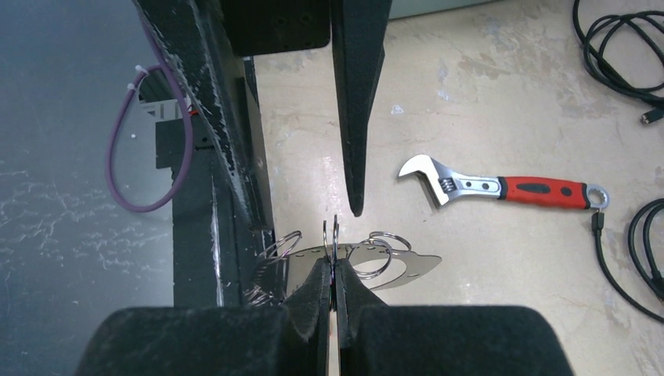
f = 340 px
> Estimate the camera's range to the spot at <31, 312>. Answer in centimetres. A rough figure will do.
35 centimetres
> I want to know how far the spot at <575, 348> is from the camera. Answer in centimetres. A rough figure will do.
36 centimetres
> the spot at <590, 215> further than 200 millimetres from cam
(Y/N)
Y
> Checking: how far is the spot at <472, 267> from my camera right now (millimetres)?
384 millimetres
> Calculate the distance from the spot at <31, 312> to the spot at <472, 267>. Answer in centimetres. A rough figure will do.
47 centimetres
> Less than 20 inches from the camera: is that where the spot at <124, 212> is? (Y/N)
Y
